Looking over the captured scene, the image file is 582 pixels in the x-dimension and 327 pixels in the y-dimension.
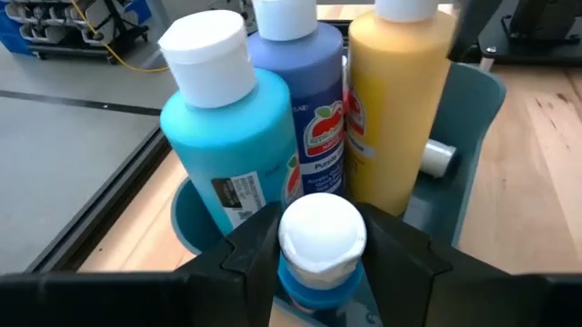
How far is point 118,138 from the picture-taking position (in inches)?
68.16

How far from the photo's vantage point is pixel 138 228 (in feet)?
0.801

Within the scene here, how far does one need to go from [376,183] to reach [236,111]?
124 mm

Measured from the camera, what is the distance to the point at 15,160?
1691 mm

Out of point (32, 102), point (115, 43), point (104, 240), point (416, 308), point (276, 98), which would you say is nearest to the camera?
point (416, 308)

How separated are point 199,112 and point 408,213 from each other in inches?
7.06

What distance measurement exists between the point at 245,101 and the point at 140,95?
7.374ft

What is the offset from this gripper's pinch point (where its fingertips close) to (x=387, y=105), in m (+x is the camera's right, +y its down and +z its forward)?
(0.038, -0.050, 0.040)

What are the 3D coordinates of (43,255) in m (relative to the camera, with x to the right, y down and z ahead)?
(-0.185, 0.066, 0.215)

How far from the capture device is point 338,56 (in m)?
0.136

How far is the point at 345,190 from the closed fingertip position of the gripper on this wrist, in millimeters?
109

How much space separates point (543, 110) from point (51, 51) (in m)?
3.315

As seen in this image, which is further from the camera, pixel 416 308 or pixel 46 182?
pixel 46 182

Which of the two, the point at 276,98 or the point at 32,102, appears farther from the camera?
the point at 32,102

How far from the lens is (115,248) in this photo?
0.234 m

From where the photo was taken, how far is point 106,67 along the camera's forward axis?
7.793 feet

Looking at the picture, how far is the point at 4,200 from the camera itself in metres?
1.484

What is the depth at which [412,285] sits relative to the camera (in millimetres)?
65

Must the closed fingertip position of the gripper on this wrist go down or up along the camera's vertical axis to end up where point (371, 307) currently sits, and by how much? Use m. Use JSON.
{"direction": "down", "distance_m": 0.068}

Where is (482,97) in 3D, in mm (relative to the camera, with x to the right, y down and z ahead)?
(132, -48, 204)

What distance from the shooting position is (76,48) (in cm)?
236.2

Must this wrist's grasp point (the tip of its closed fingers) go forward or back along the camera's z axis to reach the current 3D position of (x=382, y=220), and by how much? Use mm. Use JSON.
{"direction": "back", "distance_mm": 23}

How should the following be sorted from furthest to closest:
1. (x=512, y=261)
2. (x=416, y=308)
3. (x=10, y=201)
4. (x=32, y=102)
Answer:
(x=32, y=102) > (x=10, y=201) > (x=512, y=261) > (x=416, y=308)

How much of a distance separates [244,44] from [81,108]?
2.417 meters

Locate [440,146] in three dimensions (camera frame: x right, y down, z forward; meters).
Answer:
(0.112, -0.015, 0.222)

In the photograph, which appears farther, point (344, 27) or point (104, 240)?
point (344, 27)
